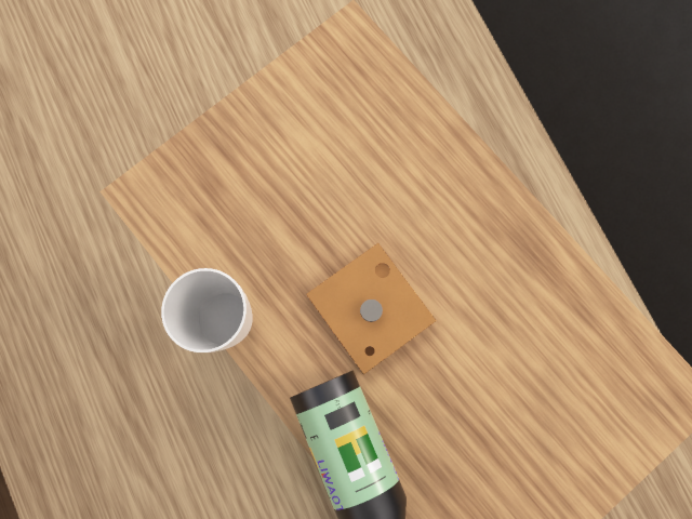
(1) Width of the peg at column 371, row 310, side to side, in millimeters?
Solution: 20
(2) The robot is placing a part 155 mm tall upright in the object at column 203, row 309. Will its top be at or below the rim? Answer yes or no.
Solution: No.
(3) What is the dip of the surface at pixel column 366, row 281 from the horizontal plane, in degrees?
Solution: 0
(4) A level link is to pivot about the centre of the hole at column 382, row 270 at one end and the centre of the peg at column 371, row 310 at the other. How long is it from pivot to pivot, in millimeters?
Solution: 39
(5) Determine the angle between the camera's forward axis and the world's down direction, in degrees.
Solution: 10
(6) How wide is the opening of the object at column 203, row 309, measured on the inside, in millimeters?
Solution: 62
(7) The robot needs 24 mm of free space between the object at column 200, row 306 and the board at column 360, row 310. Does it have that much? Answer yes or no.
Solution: Yes.
